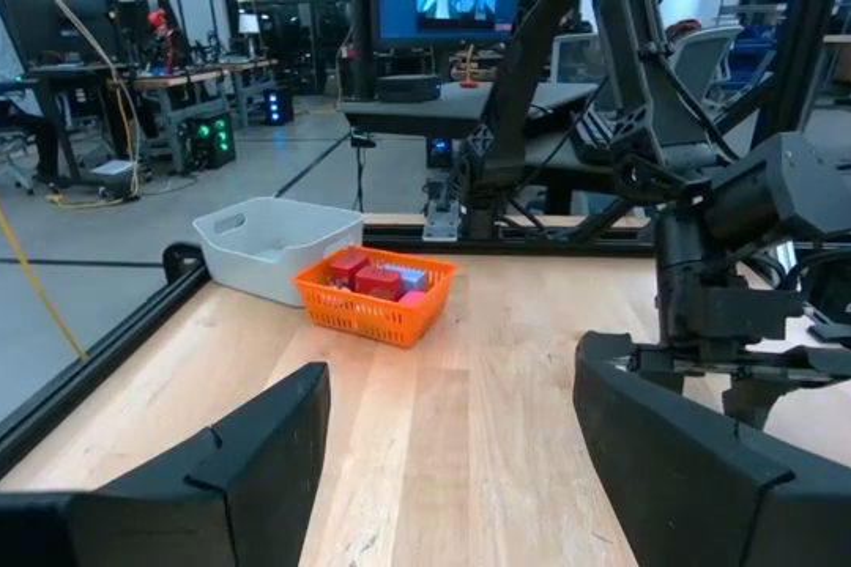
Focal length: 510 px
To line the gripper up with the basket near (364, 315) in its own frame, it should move 5.1 centimetres to the left and 14.9 centimetres down.
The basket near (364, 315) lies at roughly 52.4 centimetres from the camera.
